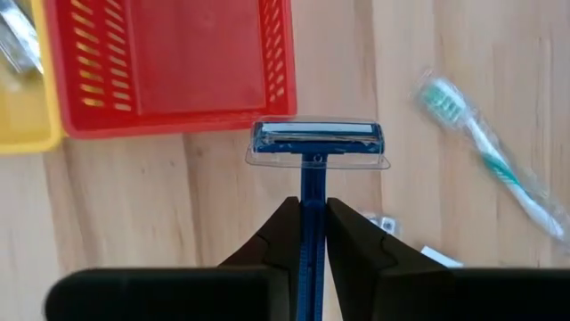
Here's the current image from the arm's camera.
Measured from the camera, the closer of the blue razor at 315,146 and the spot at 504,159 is the blue razor at 315,146.
